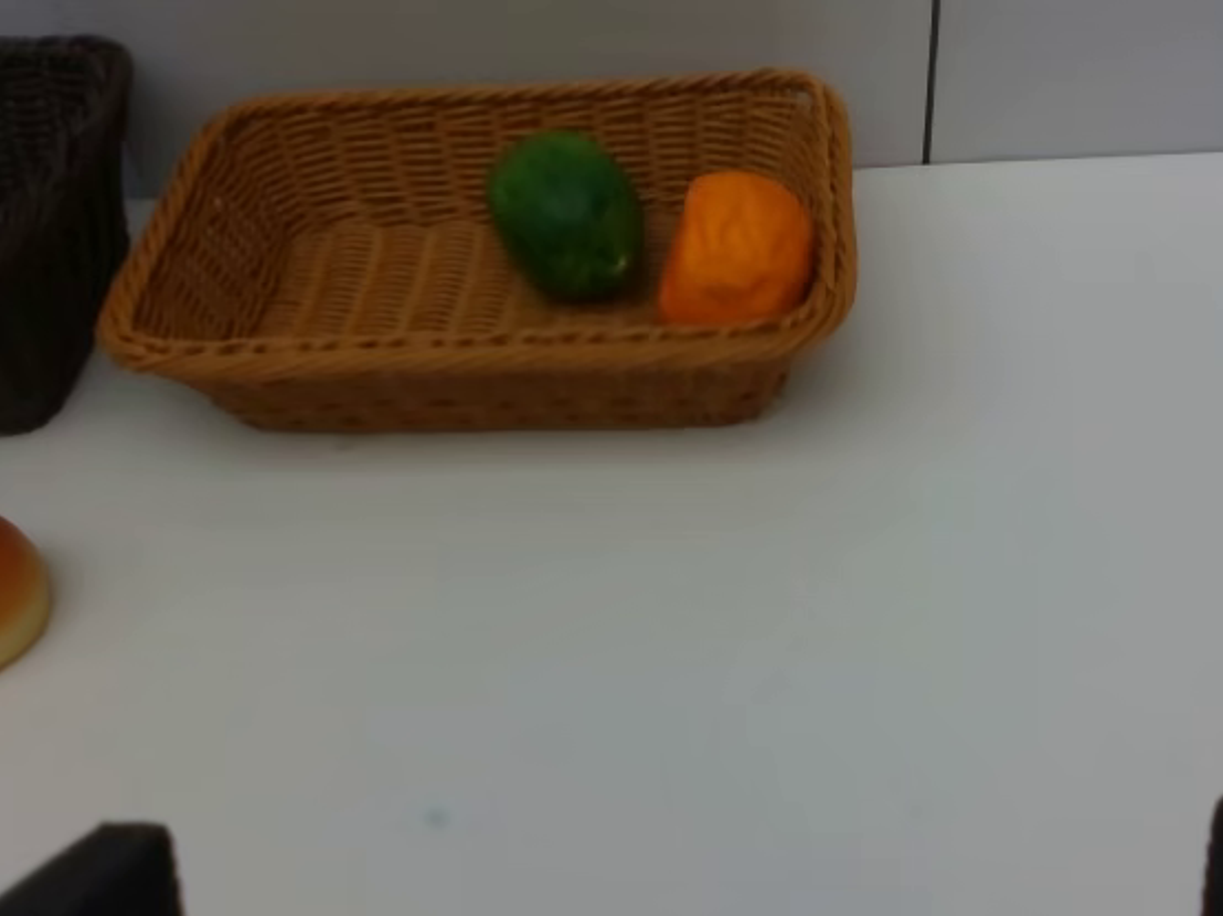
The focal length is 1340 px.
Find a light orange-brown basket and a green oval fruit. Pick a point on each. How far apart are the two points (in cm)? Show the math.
Light orange-brown basket: pixel (277, 265), depth ≈ 66.5 cm
Green oval fruit: pixel (566, 215), depth ≈ 59.9 cm
Gap across the image ≈ 14.7 cm
Depth gap = 66.5 - 59.9 = 6.6 cm
Total distance = √(gap across the image² + depth gap²) = √(14.7² + 6.6²) = 16.1 cm
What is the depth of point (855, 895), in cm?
42.5
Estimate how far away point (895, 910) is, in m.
0.421
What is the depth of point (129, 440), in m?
0.598
